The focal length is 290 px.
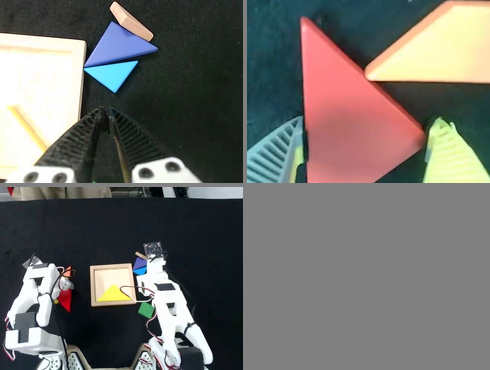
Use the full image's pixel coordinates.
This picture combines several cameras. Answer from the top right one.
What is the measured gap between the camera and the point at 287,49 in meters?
0.106

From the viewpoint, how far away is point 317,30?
0.100 metres

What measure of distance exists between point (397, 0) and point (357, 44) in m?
0.020

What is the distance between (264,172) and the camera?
9.1cm

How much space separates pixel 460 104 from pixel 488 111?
12 mm

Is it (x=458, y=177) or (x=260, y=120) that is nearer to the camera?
(x=458, y=177)

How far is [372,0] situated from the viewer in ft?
0.329

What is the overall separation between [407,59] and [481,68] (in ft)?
0.083

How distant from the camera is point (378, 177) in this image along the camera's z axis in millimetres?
130

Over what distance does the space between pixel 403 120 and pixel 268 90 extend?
0.054 meters

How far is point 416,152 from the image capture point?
124 millimetres

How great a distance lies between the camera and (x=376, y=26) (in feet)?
0.342

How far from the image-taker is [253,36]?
10.3 centimetres

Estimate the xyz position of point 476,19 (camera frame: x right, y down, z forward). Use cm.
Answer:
(3.3, -2.2, 9.5)

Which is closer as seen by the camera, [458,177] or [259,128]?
[458,177]

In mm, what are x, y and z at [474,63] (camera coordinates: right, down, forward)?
(35, -9, 105)
